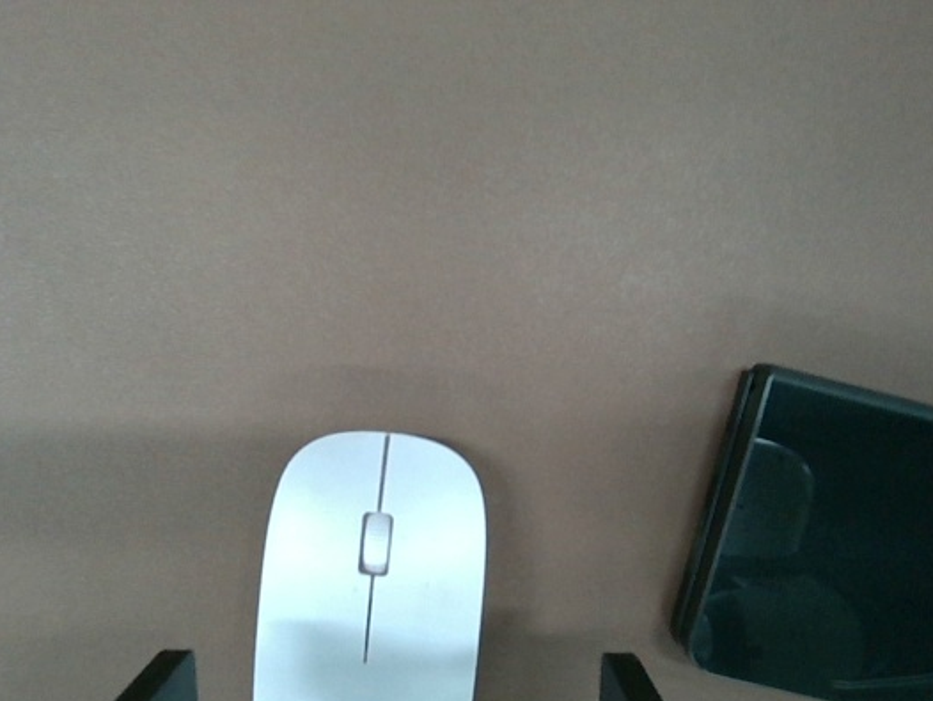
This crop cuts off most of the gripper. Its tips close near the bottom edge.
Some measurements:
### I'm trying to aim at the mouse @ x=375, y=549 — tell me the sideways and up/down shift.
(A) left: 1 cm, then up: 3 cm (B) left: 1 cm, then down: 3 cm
(A) left: 1 cm, then up: 3 cm

